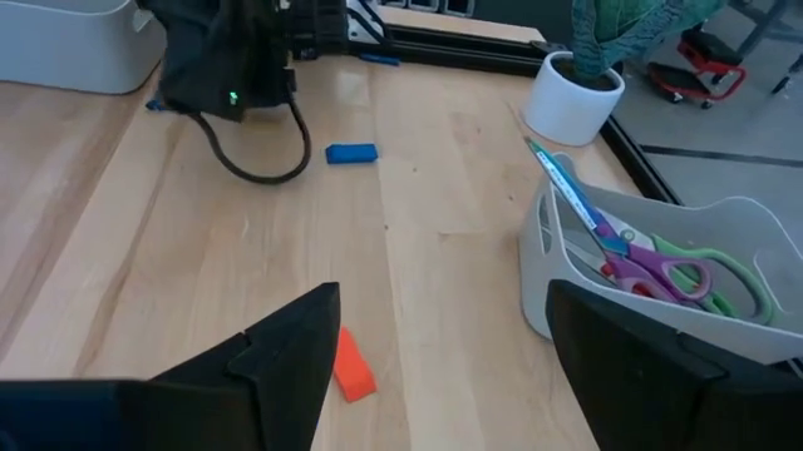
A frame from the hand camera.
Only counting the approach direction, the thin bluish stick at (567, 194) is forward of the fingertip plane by 194 mm.
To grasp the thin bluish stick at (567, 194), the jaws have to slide right.
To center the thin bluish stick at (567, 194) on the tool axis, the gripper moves 110 mm to the right and 27 mm down.
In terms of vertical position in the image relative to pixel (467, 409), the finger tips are further up.
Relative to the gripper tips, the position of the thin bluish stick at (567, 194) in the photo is higher.
